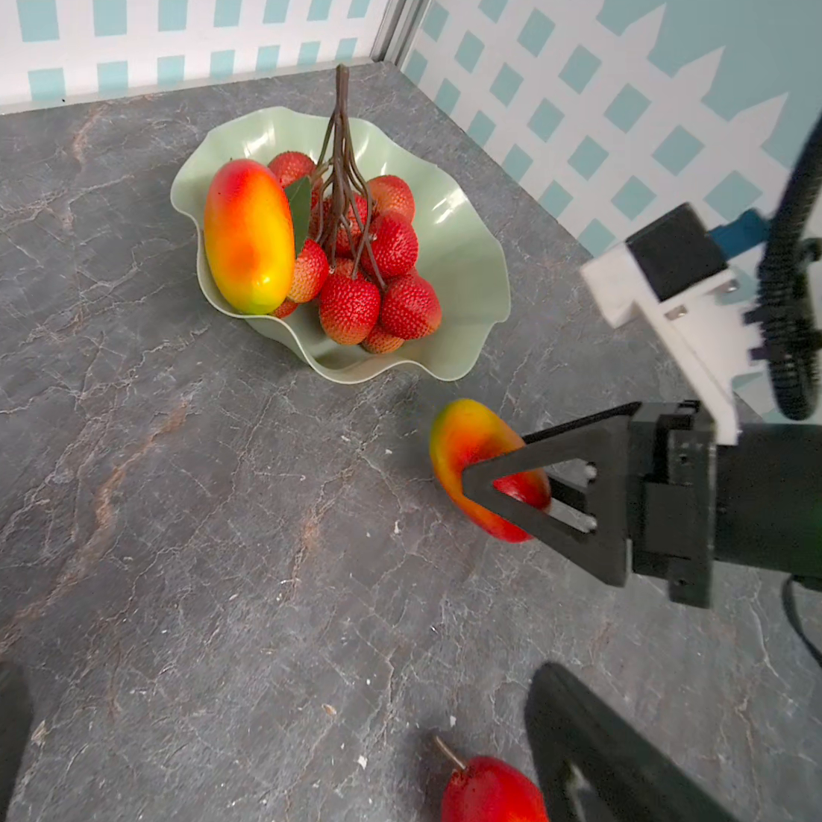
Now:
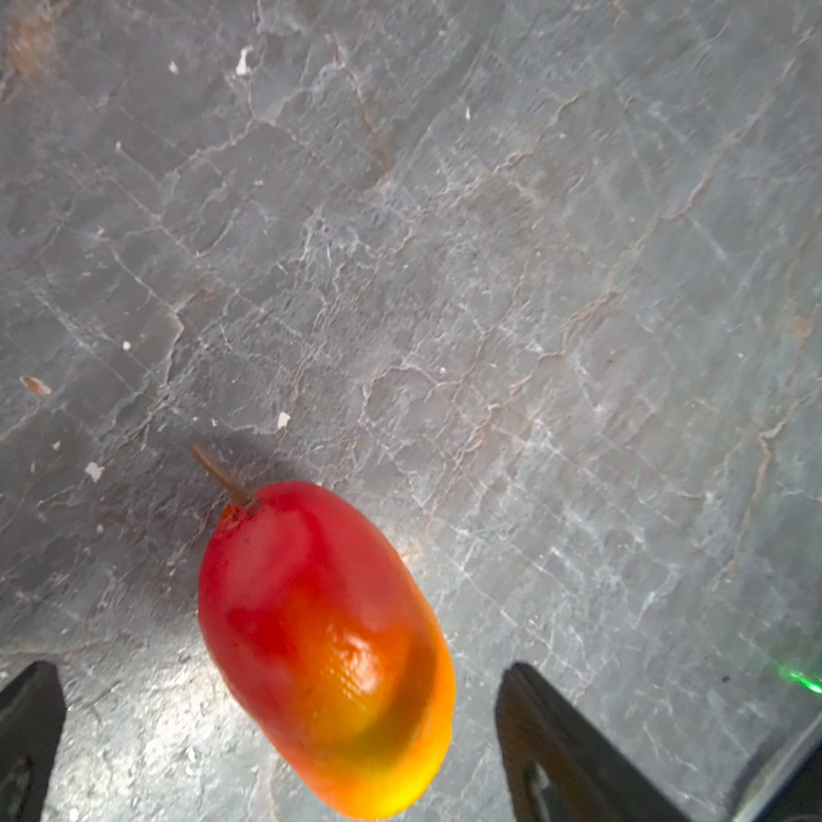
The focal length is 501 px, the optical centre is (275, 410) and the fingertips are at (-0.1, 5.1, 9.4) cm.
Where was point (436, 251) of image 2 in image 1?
[507, 609]
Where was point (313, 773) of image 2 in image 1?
out of view
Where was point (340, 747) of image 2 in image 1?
out of view
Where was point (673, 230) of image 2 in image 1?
[629, 582]
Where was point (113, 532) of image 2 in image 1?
[377, 803]
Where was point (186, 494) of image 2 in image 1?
[411, 774]
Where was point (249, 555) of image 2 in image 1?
[470, 802]
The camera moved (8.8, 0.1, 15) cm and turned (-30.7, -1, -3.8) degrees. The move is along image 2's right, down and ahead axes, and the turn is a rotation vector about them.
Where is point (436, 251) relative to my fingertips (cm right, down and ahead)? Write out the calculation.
Match in image 1: (507, 609)
Lens distortion: small, but non-square pixels can throw off triangulation
Depth ≈ 15.7 cm
Right of the camera ≈ 5.1 cm
Down from the camera ≈ -4.7 cm
Offset = (right, down, depth) − fingertips = (5.1, -4.7, 15.7) − (-0.1, 5.1, 9.4) = (5.2, -9.8, 6.3) cm
Between the fingers? no
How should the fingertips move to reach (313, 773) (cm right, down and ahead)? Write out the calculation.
Match in image 1: out of view, so can't triangulate
Depth ≈ 10.9 cm
Right of the camera ≈ 0.8 cm
Down from the camera ≈ 7.4 cm
Offset = (right, down, depth) − fingertips = (0.8, 7.4, 10.9) − (-0.1, 5.1, 9.4) = (0.9, 2.3, 1.5) cm
Between the fingers? no
